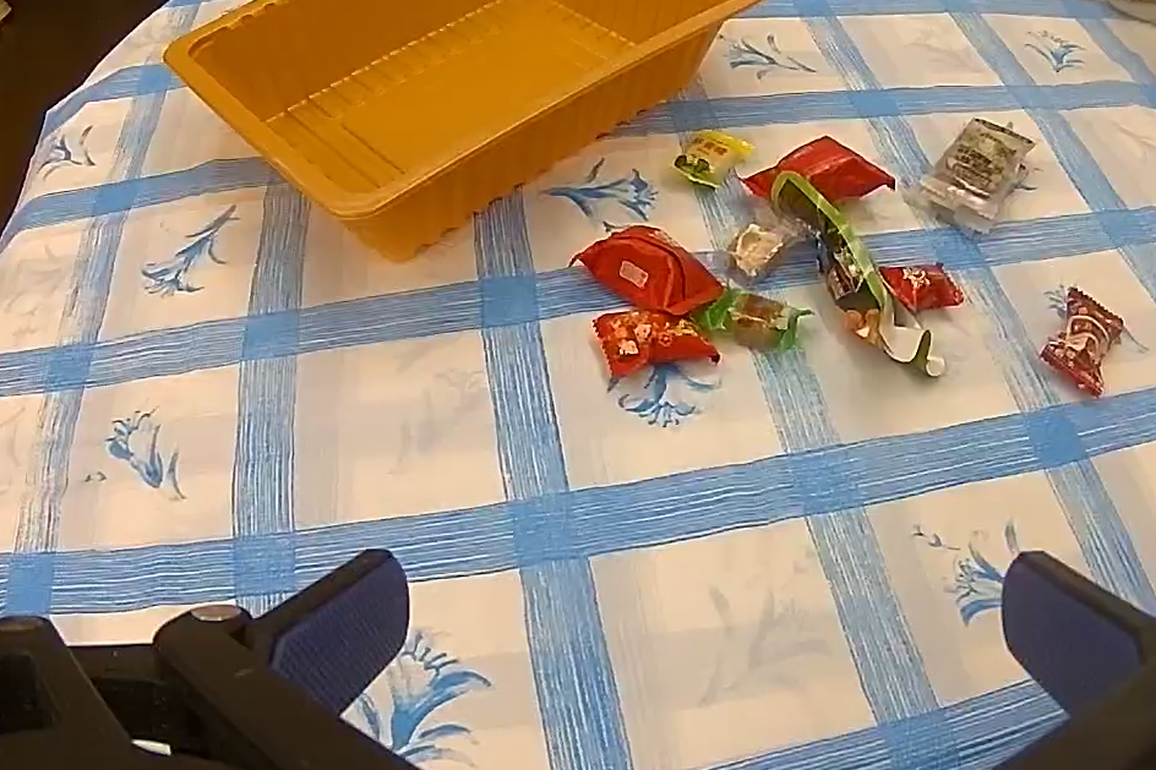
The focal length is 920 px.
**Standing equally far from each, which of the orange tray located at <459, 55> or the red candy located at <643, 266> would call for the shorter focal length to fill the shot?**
The orange tray.

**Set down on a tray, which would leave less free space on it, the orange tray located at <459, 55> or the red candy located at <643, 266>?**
The orange tray.

